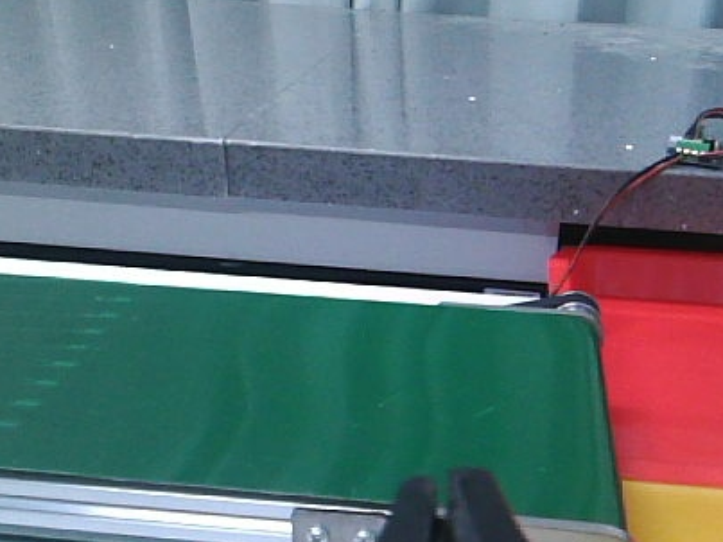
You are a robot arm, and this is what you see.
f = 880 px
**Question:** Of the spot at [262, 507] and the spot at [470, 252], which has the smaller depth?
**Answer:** the spot at [262, 507]

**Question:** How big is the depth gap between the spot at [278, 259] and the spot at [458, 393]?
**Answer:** roughly 27.1cm

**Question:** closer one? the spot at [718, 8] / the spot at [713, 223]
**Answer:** the spot at [713, 223]

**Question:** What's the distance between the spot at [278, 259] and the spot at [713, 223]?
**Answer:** roughly 29.0cm

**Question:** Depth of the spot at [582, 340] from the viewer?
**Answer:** roughly 39.0cm

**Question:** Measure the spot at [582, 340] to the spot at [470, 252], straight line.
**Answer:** roughly 20.8cm

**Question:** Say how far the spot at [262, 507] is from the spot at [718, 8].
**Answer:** roughly 103.6cm

